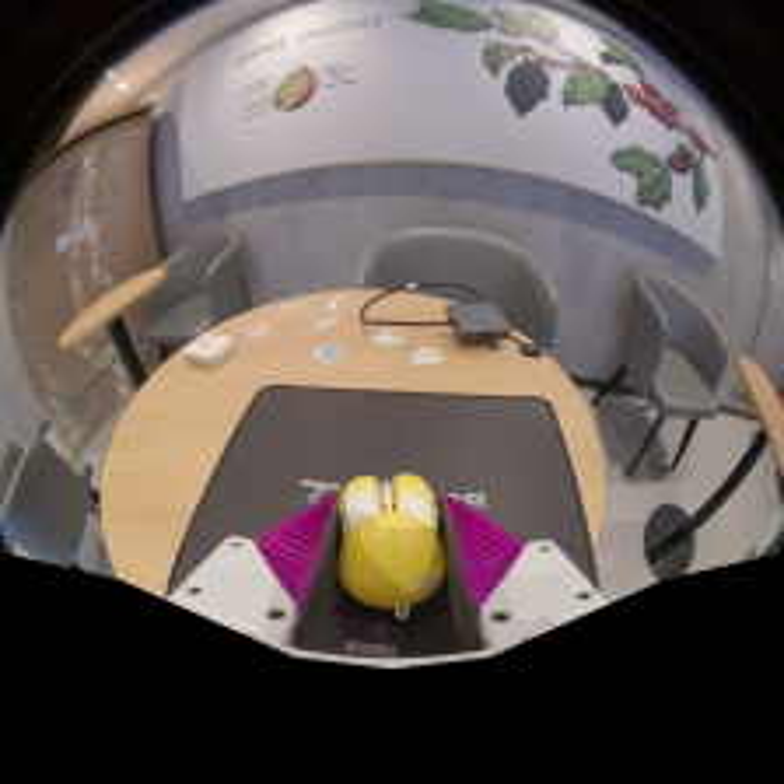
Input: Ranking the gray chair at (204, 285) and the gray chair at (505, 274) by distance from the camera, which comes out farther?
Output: The gray chair at (204, 285).
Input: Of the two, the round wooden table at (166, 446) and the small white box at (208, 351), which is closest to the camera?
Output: The round wooden table.
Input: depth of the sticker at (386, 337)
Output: 38.7 centimetres.
